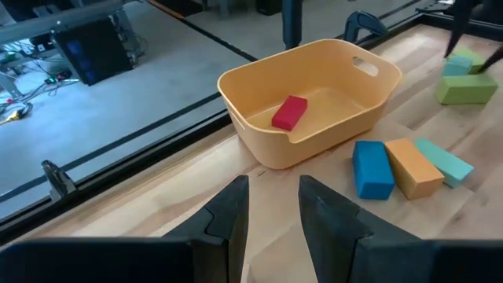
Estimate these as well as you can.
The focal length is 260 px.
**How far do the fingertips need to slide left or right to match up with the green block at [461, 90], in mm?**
Right 278 mm.

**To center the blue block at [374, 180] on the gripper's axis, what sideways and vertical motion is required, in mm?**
Right 111 mm, down 66 mm.

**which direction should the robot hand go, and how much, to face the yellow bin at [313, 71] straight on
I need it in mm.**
Right 82 mm, up 25 mm.

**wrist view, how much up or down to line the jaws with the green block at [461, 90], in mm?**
Up 6 mm.

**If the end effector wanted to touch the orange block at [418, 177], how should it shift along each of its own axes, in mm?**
Right 154 mm, down 62 mm, forward 129 mm.

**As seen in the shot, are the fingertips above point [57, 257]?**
Yes.

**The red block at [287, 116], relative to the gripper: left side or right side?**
Right.

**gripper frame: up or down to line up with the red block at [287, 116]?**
Down.

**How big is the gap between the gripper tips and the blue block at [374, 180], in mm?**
185 mm.

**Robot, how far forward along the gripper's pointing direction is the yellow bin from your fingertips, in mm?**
315 mm.

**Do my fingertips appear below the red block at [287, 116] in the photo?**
Yes.

